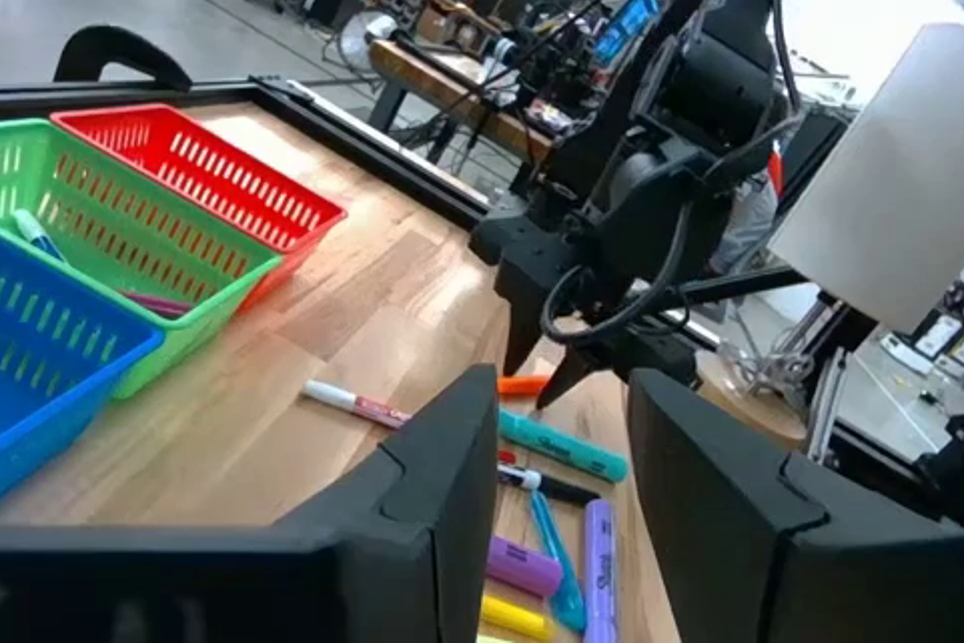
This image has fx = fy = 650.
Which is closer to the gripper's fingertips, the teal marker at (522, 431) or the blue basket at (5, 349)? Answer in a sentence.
The answer is the blue basket.
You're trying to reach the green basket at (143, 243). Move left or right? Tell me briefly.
Left, judging by the image.
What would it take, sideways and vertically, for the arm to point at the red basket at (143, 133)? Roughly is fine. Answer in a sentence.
Move 27 cm left and 0 cm up.
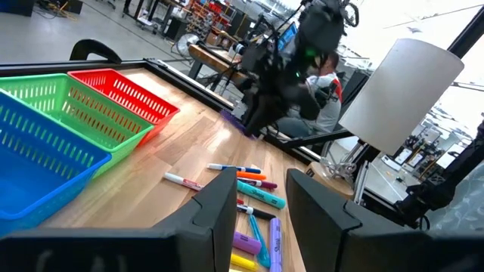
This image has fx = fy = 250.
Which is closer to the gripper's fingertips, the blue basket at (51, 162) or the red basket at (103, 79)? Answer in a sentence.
The answer is the blue basket.
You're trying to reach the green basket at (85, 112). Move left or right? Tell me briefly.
Left, judging by the image.
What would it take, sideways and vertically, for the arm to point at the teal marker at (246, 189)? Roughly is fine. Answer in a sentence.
Move 1 cm left and 18 cm down.
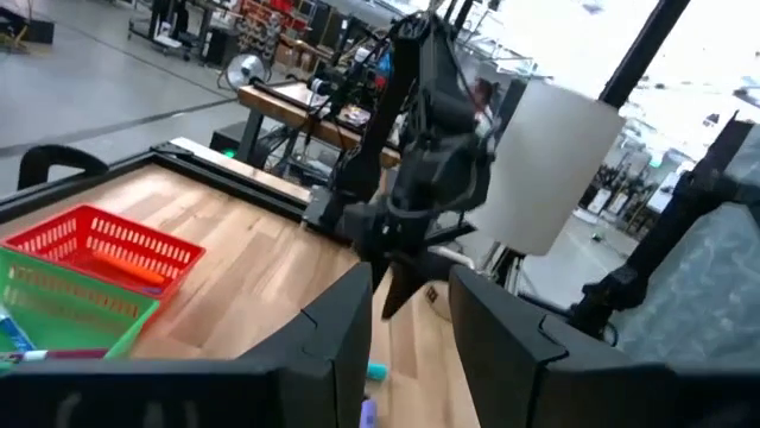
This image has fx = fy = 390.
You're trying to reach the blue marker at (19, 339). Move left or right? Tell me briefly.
Left, judging by the image.
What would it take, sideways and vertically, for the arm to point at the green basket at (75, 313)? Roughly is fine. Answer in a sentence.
Move 31 cm left and 16 cm down.
